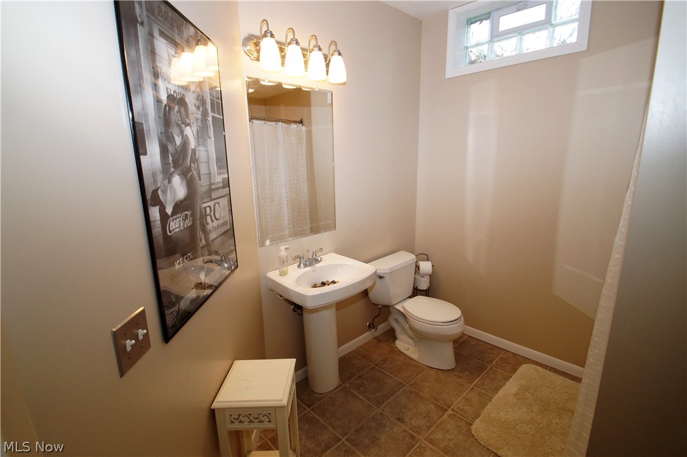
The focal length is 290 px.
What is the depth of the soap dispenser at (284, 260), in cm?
167.1
